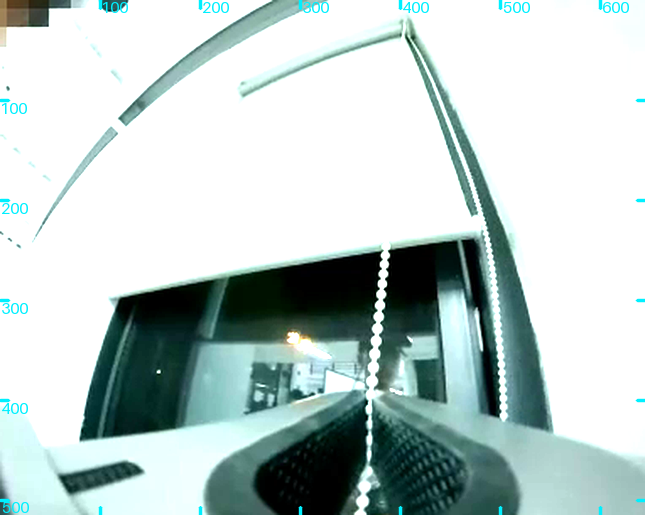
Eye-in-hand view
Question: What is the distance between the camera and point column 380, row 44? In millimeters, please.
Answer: 800mm

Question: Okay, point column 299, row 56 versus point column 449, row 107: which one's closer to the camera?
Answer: point column 449, row 107

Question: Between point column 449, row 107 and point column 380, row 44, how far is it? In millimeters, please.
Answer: 681mm

